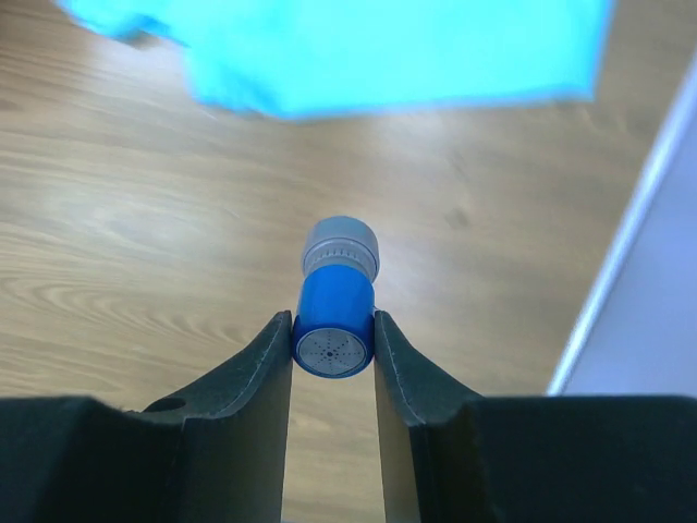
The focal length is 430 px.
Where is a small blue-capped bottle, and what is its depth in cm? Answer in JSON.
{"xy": [332, 329], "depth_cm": 12.6}
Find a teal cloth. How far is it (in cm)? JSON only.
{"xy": [284, 59], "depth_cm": 26.1}
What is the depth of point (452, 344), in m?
0.34
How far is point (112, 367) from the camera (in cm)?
35.2
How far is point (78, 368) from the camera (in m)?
0.35
